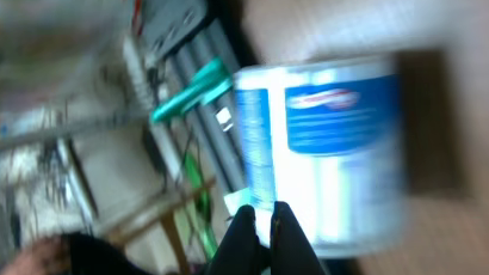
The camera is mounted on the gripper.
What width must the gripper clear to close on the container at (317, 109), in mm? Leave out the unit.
72

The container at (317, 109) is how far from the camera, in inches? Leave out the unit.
6.4

